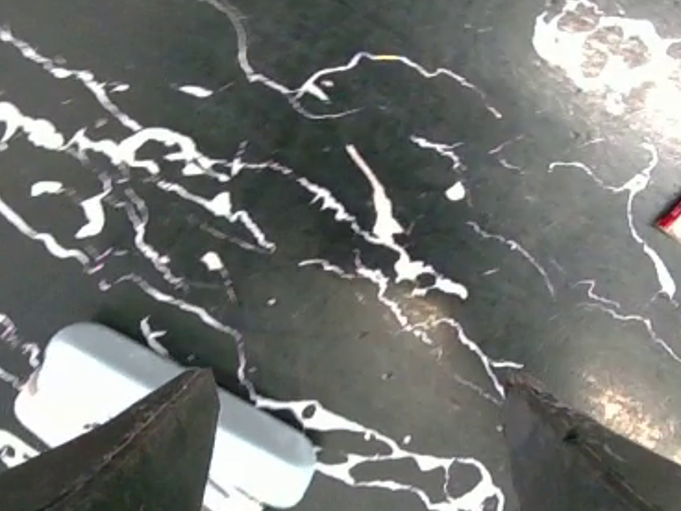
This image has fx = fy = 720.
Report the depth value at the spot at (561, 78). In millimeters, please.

approximately 229 millimeters

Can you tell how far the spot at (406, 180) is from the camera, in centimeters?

approximately 24.5 centimeters

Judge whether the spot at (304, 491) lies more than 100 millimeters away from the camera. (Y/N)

Y

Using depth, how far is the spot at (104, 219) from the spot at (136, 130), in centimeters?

approximately 3.5 centimeters

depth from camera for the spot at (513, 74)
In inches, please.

approximately 9.1 inches

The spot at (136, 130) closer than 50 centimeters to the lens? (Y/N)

Y

